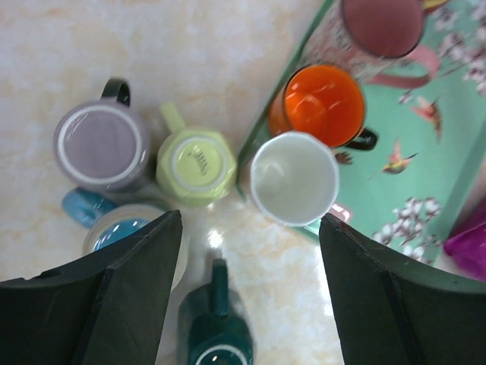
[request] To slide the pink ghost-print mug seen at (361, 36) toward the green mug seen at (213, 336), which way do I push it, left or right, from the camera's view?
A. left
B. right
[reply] A.
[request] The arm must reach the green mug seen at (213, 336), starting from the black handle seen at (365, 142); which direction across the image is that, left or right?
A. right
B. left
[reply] B.
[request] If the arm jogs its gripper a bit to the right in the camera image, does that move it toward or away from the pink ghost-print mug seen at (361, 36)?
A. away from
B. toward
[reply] B.
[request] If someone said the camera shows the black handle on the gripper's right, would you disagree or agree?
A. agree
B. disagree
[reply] A.
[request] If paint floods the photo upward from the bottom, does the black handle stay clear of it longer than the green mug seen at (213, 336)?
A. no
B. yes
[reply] B.
